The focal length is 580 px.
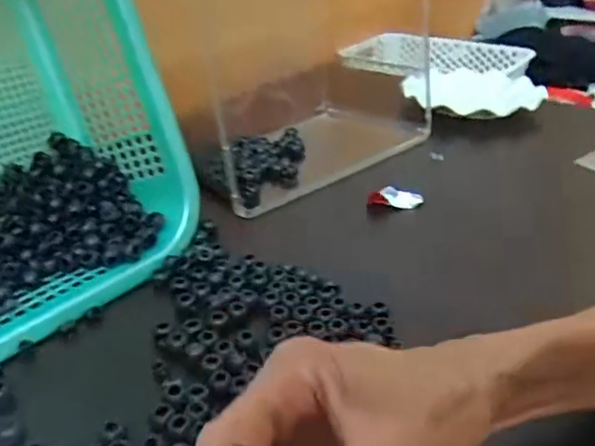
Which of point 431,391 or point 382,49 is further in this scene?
point 382,49

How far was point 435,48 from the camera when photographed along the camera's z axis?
44.86 inches

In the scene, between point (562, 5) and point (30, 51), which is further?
point (562, 5)

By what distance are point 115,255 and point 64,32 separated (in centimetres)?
18.7

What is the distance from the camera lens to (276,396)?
0.21 meters

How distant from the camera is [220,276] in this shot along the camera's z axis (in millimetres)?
435

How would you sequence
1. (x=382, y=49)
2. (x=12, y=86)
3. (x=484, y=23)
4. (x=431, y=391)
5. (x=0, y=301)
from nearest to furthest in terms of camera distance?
(x=431, y=391) → (x=0, y=301) → (x=12, y=86) → (x=382, y=49) → (x=484, y=23)

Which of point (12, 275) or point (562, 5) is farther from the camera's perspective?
point (562, 5)

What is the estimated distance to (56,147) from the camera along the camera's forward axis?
0.48m

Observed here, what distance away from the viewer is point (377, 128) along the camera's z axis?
2.430 ft

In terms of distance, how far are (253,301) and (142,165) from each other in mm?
165

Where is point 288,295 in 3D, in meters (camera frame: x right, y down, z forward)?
(-0.006, 0.053, 0.417)

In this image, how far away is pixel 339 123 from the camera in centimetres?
74.4

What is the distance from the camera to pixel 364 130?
744 mm

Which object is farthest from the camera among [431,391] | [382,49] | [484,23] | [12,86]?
[484,23]

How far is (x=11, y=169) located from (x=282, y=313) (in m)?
0.25

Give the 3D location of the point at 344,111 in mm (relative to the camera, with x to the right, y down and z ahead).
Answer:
(61, -145, 748)

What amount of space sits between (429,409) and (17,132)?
0.41m

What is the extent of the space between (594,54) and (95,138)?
3.762ft

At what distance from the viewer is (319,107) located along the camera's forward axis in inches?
29.70

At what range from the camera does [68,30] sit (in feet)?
1.53

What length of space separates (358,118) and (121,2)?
37.8 cm

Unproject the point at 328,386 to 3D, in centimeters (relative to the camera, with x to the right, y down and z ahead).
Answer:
(1.1, 6.1, 21.4)
